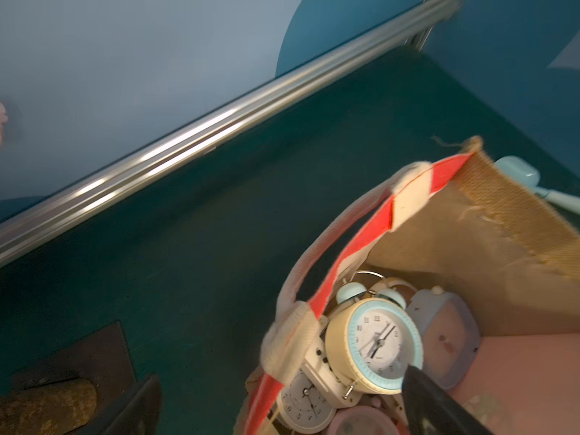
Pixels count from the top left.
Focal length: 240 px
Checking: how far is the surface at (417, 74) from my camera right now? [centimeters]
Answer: 54.1 centimeters.
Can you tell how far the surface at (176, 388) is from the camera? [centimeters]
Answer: 30.2 centimeters.
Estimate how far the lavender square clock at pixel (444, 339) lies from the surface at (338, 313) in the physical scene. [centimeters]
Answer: 14.6 centimeters.
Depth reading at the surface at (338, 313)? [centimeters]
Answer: 26.5 centimeters.
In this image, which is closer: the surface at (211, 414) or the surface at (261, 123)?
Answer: The surface at (211, 414).
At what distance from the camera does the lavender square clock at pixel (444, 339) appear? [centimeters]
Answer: 30.2 centimeters.
